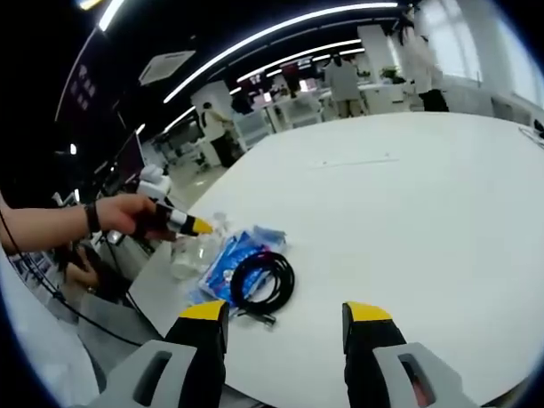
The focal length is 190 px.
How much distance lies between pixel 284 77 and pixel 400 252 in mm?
3450

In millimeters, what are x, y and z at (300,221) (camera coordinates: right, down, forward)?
(58, 37, 389)

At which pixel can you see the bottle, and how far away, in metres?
[192, 252], 0.384 metres

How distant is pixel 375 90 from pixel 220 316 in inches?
132.30

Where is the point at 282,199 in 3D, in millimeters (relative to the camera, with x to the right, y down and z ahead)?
(26, -11, 487)

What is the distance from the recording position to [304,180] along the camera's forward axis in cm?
52.2

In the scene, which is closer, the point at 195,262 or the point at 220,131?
the point at 195,262

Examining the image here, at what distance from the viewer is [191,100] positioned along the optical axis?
4.136m

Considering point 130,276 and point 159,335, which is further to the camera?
point 130,276

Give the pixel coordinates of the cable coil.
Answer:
(261, 282)

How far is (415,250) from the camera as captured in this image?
0.720 feet

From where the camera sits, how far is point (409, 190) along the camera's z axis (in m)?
0.322

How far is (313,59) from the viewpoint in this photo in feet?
8.677

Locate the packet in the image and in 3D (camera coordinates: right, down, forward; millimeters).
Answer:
[229,258], at (-78, 99, 331)

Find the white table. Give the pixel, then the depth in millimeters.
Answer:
(414, 206), 284 millimeters

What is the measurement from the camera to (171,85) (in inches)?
141.96

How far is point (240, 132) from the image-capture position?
273.4 centimetres

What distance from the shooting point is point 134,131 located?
1.672 ft

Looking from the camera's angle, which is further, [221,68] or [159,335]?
[221,68]

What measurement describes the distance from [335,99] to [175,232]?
9.210 feet

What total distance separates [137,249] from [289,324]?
1.706m
